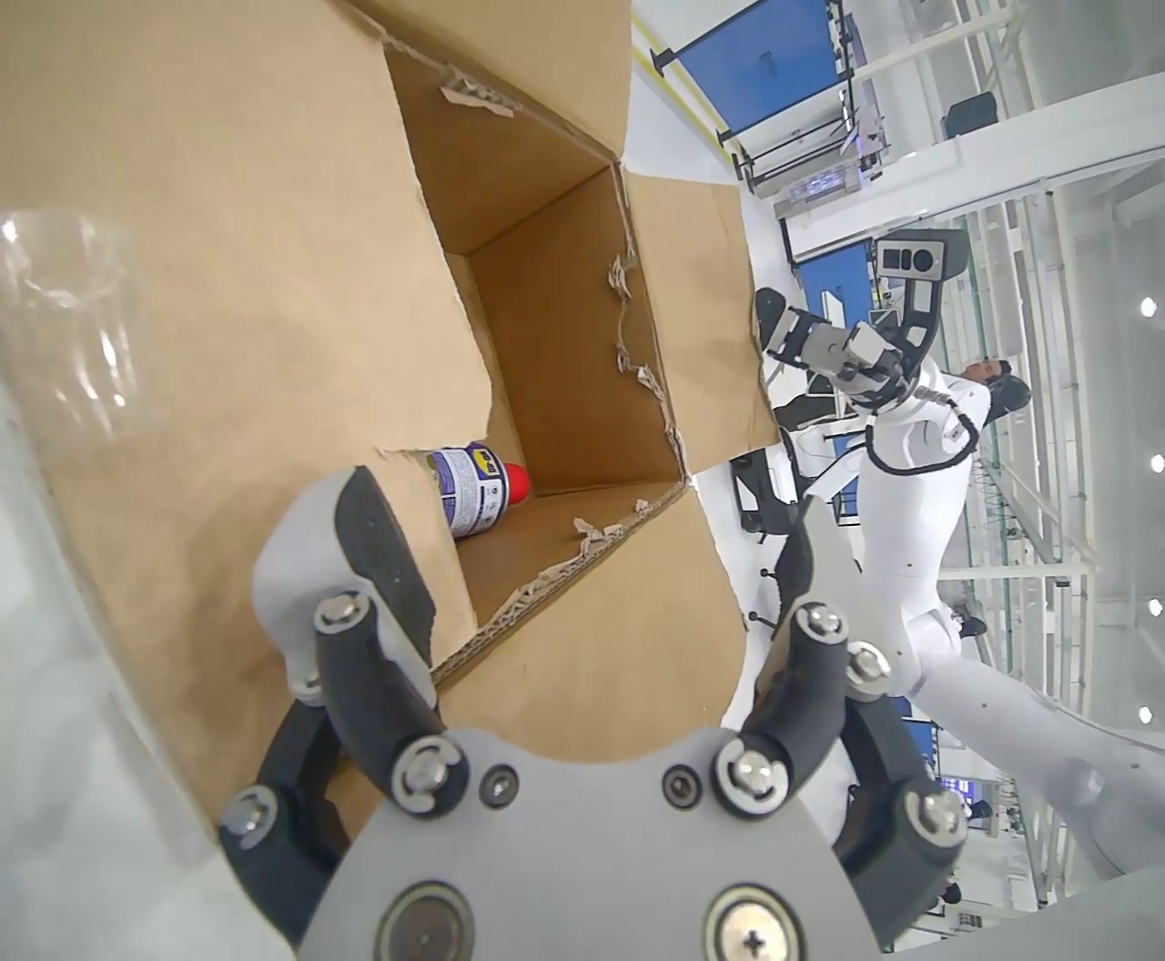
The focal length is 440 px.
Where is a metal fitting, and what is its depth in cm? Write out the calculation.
Location: (754, 782)
Edge pixels: (714, 760), (784, 800)
Apparent span = √((784 - 714)² + (800 - 760)²) = 81 px
True span ≈ 1.0 cm
Distance from the camera = focal length · true span / apparent span = 440 · 1.0 / 81 = 5.4 cm
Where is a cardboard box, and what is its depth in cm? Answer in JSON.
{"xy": [378, 198], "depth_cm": 13.7}
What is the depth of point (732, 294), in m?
0.369
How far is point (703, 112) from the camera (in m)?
3.168
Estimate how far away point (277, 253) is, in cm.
11.3
